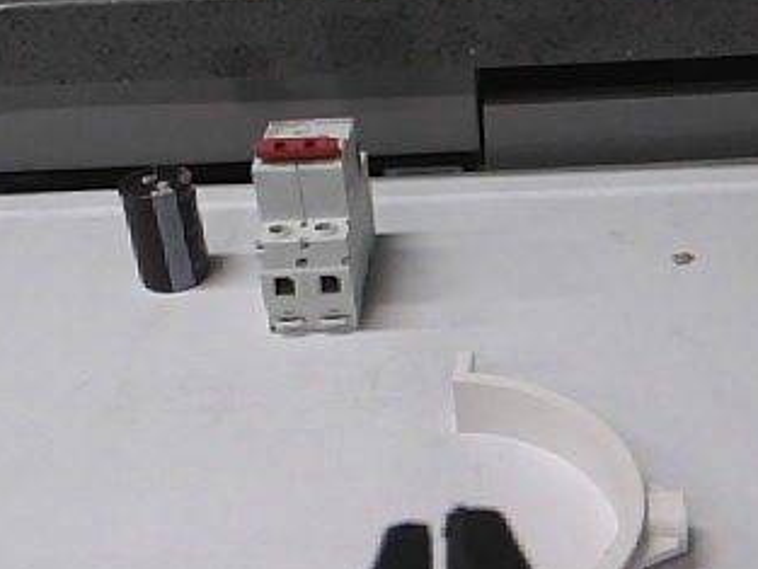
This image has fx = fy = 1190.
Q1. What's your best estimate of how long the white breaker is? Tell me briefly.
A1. Measured along its longest side, the white breaker is about 8.4 centimetres.

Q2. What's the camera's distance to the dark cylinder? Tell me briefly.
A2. Relative to the camera, the dark cylinder sits at a depth of 49.1 centimetres.

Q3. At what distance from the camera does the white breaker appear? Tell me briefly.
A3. The estimated depth of the white breaker from the camera is 45.0 centimetres.

